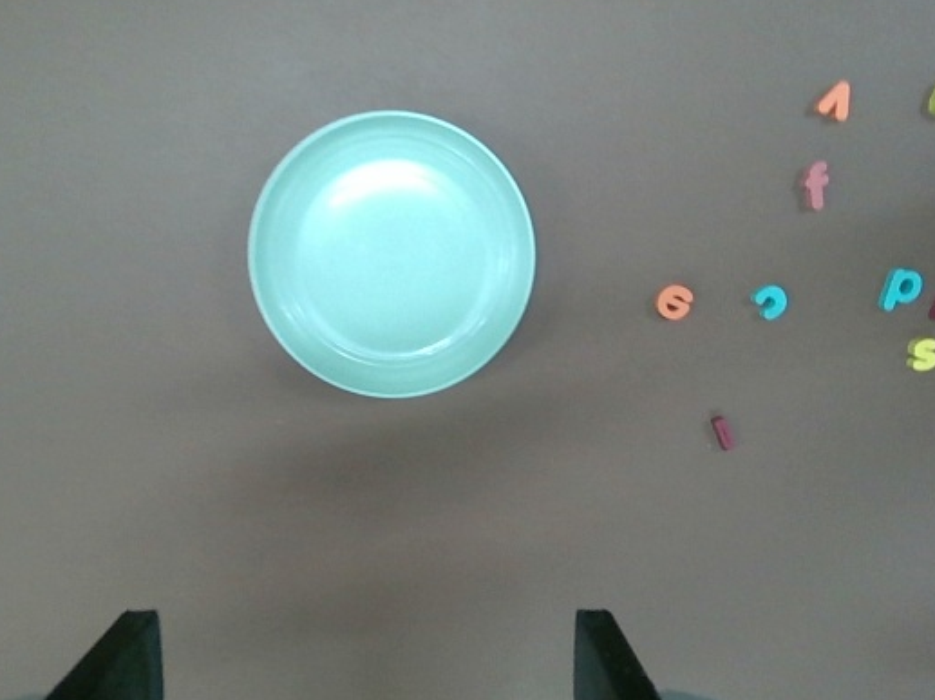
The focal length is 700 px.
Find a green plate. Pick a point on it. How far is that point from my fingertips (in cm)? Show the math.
Where the fingertips would meet: pixel (370, 625), depth ≈ 16.4 cm
Green plate: pixel (391, 239), depth ≈ 50.1 cm
Ahead = object depth − fingertip depth = 50.1 − 16.4 = 33.7 cm
Right of the fingertips ≈ -0.6 cm
Down from the fingertips ≈ -14.9 cm
Straight-line distance = √(ahead² + right² + down²) = √(33.7² + (-0.6)² + (-14.9)²) = 36.9 cm
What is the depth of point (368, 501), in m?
0.55
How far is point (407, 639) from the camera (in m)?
0.58
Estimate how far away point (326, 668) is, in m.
0.58
